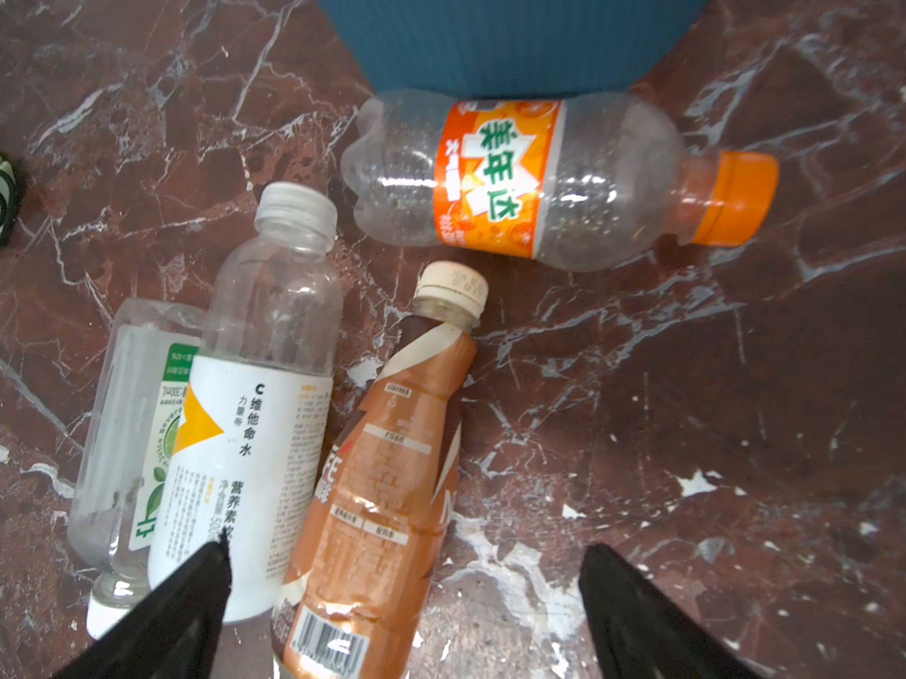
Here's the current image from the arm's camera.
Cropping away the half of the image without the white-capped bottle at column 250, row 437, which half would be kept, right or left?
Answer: left
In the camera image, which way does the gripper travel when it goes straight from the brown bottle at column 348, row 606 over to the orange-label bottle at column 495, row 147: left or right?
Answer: right
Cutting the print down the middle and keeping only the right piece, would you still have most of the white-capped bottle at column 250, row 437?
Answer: no
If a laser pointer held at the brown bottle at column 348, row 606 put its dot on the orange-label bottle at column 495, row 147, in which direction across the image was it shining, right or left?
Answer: right
